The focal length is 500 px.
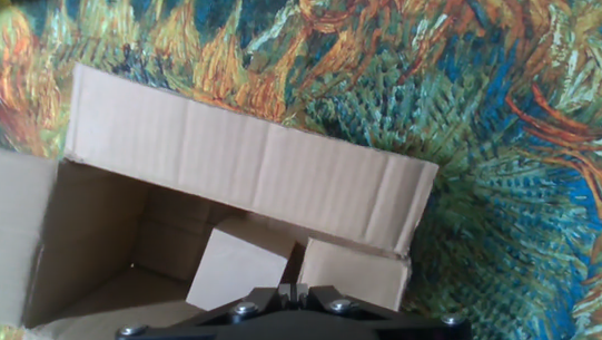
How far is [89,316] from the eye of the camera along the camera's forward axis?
1.094ft

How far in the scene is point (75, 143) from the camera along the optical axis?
0.286 meters

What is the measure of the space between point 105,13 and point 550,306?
43.6cm

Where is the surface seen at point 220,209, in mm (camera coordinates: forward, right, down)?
(415, -66, 32)

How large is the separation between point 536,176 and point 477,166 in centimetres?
4.6

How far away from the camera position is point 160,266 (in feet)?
1.391

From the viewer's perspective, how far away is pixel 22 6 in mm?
430

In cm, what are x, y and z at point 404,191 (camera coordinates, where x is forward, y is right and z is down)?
(26.0, 5.3, 1.1)

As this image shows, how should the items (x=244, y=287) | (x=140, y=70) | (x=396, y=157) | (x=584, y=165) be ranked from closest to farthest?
(x=396, y=157) < (x=244, y=287) < (x=584, y=165) < (x=140, y=70)

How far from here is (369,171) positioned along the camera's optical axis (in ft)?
0.847

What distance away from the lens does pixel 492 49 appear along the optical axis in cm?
39.6

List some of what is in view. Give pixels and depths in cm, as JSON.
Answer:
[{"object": "box", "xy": [244, 171], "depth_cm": 26.9}]

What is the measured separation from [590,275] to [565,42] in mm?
184

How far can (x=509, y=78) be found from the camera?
1.299ft

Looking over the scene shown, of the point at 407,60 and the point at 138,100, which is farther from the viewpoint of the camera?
the point at 407,60

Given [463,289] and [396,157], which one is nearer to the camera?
[396,157]

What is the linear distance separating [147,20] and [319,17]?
146mm

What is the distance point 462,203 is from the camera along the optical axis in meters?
0.406
